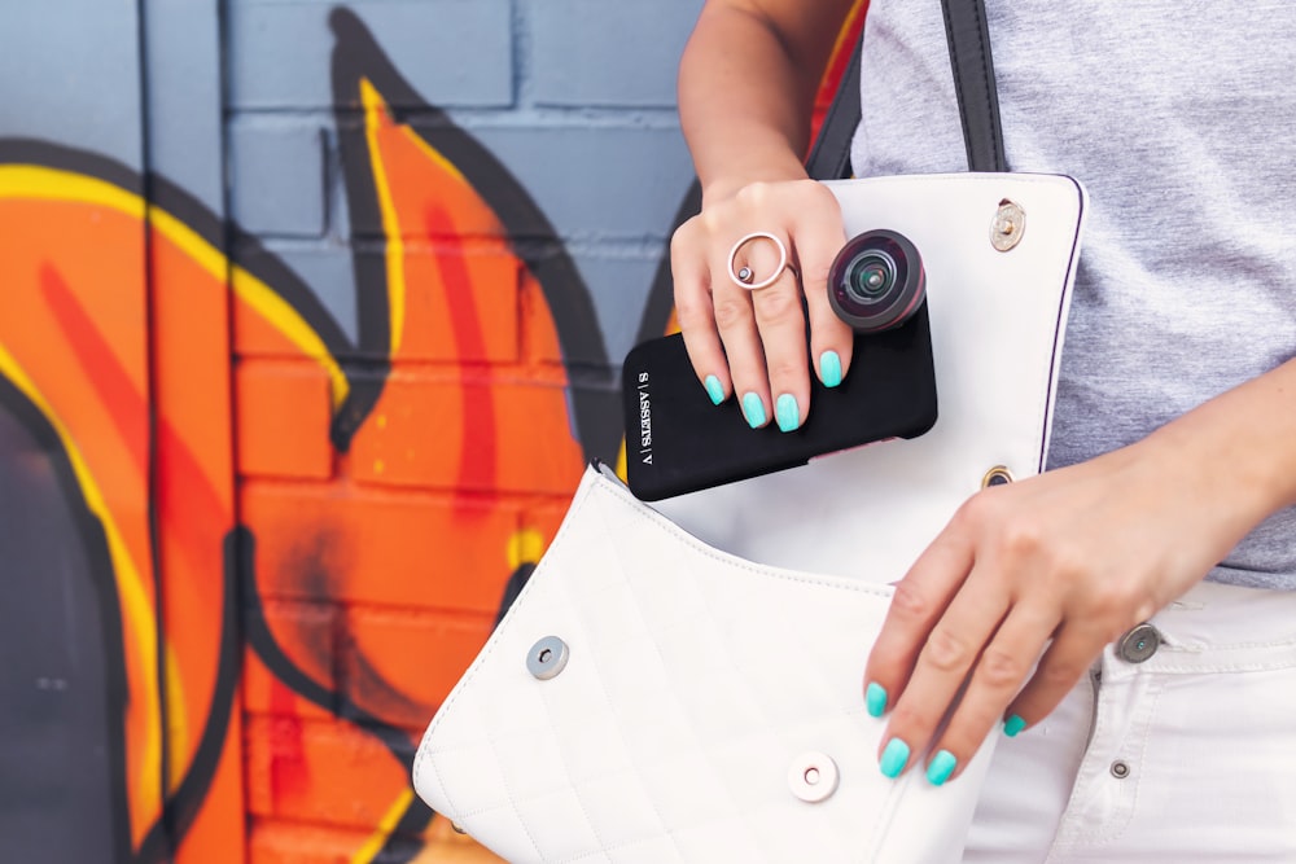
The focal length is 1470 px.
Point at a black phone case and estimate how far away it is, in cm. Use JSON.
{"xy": [745, 451], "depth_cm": 64.3}
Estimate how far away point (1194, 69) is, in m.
0.638
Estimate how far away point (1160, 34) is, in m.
0.643
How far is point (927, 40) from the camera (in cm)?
68.9
